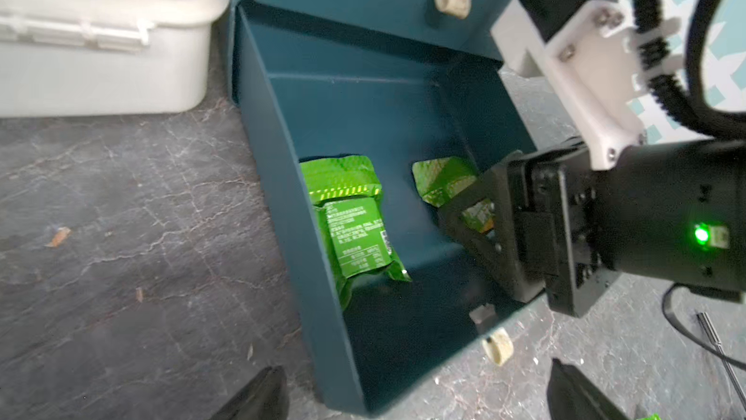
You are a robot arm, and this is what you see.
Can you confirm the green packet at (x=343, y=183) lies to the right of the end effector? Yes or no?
no
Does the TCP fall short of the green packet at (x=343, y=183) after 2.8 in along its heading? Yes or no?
yes
